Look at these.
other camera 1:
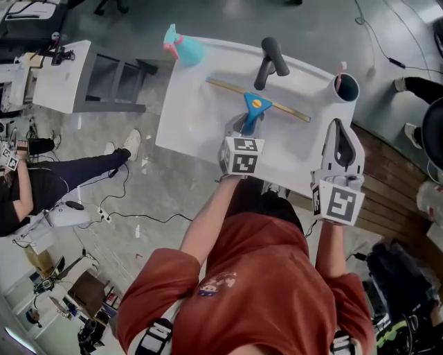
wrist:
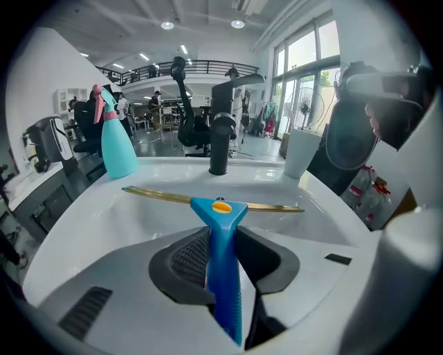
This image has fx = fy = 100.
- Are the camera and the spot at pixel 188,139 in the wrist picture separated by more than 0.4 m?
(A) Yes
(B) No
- A
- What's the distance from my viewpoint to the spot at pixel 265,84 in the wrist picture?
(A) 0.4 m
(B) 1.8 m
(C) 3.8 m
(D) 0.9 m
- C
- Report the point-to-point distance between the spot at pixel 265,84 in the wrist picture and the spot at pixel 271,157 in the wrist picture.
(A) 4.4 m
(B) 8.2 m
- A
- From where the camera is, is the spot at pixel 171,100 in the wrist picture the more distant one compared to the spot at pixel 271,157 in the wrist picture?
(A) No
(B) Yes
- B
